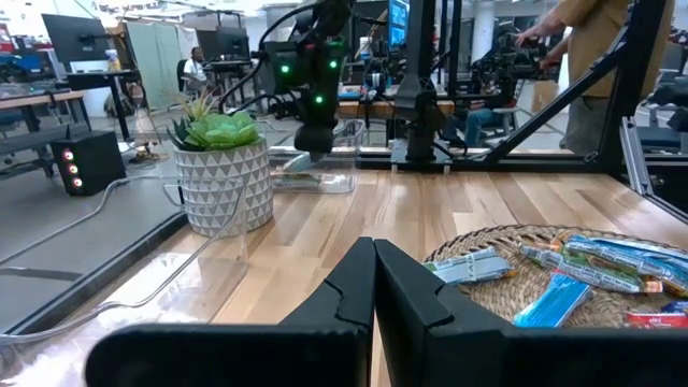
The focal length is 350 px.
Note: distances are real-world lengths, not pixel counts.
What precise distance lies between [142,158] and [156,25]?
183.9cm

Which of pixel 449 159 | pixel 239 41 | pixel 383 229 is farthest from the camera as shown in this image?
pixel 239 41

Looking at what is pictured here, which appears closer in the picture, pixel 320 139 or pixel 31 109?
pixel 320 139

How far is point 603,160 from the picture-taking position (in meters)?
0.681

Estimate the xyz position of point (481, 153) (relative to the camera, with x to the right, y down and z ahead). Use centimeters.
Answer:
(29.5, -9.5, 75.9)

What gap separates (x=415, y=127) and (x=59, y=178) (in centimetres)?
428.3

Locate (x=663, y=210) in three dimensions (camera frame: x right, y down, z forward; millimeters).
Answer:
(492, 21, 533)

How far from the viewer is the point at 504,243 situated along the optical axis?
44.7 centimetres

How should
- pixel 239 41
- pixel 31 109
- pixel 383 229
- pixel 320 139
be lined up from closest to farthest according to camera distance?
1. pixel 383 229
2. pixel 320 139
3. pixel 31 109
4. pixel 239 41

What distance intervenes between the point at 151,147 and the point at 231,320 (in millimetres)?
4845

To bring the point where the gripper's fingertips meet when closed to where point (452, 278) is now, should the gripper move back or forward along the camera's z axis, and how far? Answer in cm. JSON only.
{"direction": "forward", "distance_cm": 24.1}

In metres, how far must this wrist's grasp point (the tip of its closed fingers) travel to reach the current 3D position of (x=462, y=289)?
0.291

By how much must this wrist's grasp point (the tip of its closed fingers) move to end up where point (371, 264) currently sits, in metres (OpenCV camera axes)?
(-0.004, -0.003, -0.026)

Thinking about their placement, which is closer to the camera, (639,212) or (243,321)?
(243,321)

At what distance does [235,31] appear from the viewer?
4649 millimetres

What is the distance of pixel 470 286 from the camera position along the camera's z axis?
36.8cm

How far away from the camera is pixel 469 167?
2.405 feet

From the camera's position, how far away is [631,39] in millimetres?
600

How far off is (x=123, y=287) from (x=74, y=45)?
448.8 centimetres

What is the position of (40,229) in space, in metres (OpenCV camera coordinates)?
(-2.329, 0.250, 2.621)

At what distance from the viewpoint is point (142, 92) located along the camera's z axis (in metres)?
4.831

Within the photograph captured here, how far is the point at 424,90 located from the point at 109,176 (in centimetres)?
370.2

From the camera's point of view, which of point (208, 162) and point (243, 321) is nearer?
point (243, 321)

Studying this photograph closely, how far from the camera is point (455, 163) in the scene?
731mm

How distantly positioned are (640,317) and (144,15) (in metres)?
5.666

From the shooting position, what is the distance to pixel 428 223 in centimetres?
52.1

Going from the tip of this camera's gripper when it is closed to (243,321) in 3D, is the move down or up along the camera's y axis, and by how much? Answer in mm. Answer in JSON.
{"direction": "down", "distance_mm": 104}
